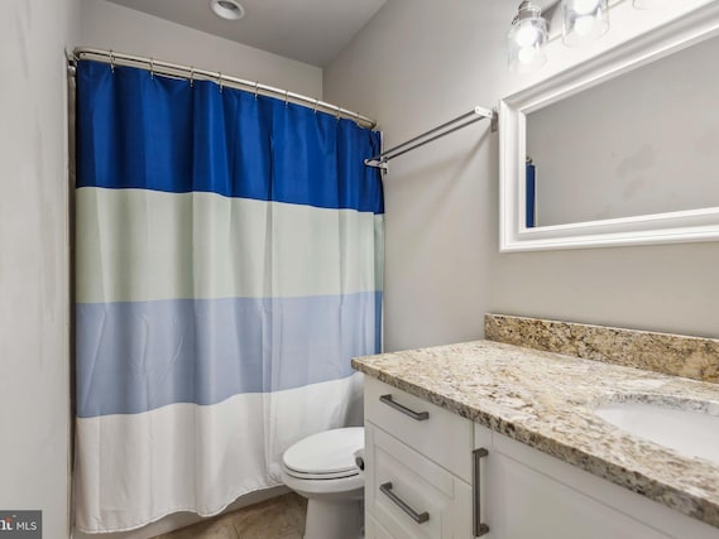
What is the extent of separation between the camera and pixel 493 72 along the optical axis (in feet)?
4.28

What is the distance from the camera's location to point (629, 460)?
18.9 inches

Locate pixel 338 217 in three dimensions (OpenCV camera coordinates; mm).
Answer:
(-109, -261, 1776)

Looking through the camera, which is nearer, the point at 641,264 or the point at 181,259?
the point at 641,264

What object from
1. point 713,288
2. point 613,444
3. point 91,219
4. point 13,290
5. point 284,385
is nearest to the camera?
point 613,444

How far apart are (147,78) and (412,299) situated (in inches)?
57.0

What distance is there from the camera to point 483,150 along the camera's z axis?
1351 mm

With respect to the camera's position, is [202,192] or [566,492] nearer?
[566,492]

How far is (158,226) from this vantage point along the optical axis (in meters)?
1.40

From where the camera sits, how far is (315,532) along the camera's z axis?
1365 mm

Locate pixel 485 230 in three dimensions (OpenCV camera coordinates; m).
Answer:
(0.48, -0.15, 1.34)

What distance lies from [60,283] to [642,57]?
178 centimetres

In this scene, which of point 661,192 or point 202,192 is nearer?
point 661,192

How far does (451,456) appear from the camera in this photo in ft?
2.42

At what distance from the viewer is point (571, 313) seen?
1079 millimetres

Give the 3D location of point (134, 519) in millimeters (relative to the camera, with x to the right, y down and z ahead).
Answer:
(-865, 961, 1350)

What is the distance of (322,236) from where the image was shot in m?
1.74

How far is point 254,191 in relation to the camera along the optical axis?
61.1 inches

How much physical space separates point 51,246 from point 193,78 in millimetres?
931

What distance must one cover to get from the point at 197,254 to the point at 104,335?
0.44m

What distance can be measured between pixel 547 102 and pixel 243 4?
5.28 feet

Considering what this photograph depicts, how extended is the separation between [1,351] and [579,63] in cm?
150

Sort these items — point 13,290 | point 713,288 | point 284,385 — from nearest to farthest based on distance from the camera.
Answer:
point 13,290
point 713,288
point 284,385
